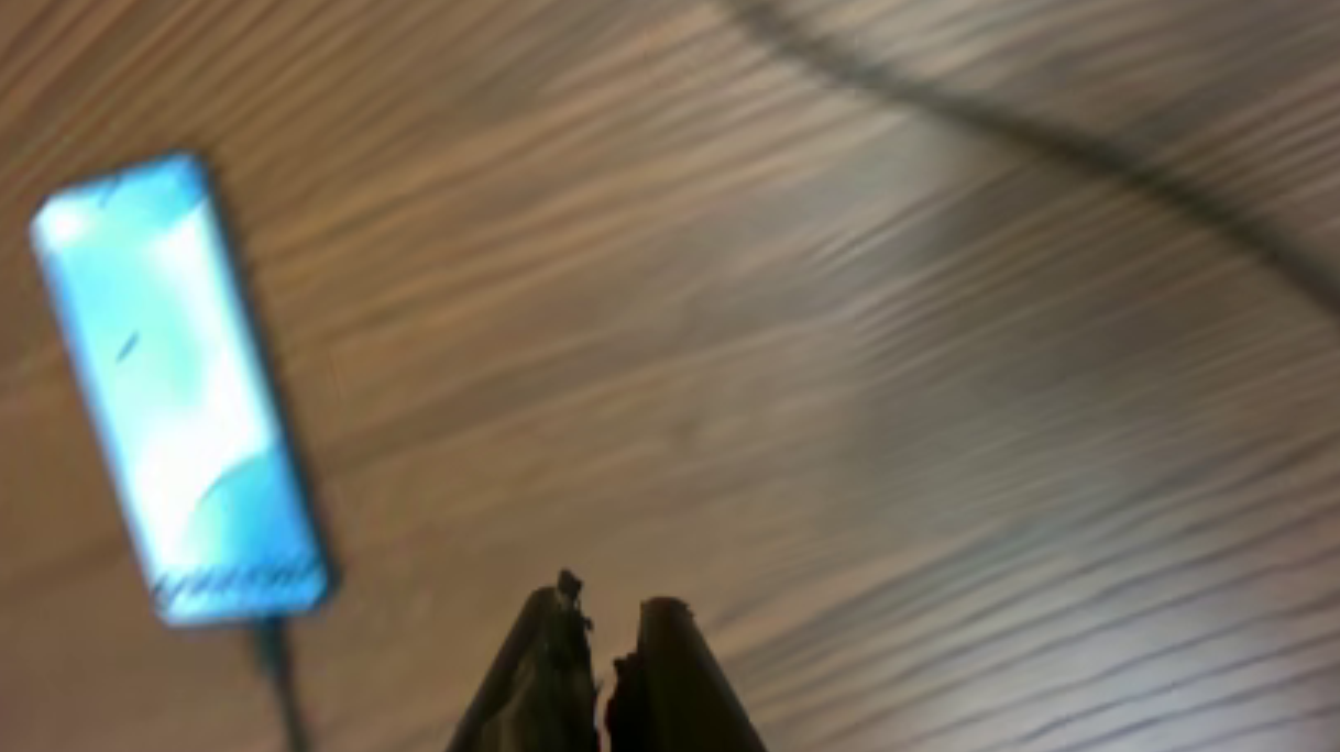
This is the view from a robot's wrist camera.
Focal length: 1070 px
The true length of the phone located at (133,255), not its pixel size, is 15.9 centimetres.
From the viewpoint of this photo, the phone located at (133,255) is 35.8 centimetres away.
